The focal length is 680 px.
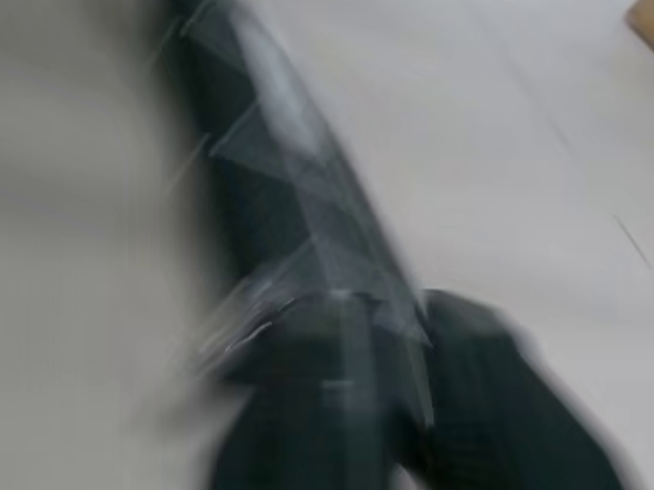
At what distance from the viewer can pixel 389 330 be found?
0.08 m

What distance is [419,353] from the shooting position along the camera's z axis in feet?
0.27

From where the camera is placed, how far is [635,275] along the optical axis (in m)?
0.33

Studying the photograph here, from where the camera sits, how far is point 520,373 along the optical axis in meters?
0.07

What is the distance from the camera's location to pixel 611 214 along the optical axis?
0.36 m

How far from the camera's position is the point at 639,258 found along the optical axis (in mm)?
341

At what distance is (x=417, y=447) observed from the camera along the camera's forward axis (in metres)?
0.07
